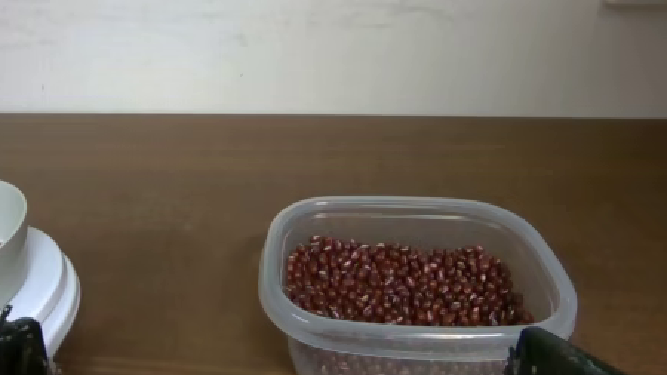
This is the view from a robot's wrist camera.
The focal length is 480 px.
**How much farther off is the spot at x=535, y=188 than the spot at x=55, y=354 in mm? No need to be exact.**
201

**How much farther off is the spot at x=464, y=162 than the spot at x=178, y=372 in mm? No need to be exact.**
247

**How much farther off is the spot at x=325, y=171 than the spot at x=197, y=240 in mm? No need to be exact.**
107

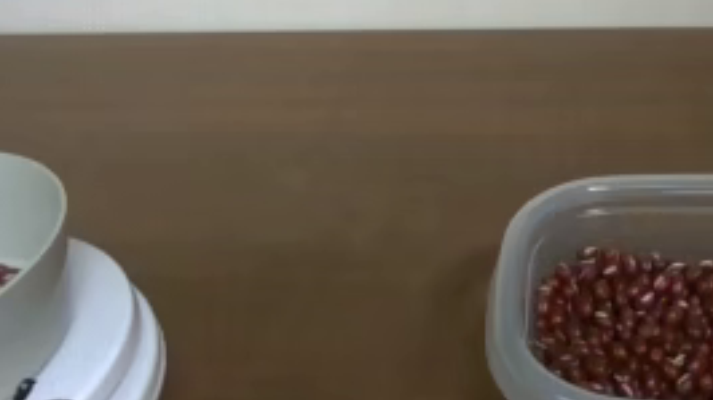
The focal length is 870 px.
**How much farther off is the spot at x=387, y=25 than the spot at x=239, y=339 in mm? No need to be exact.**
254

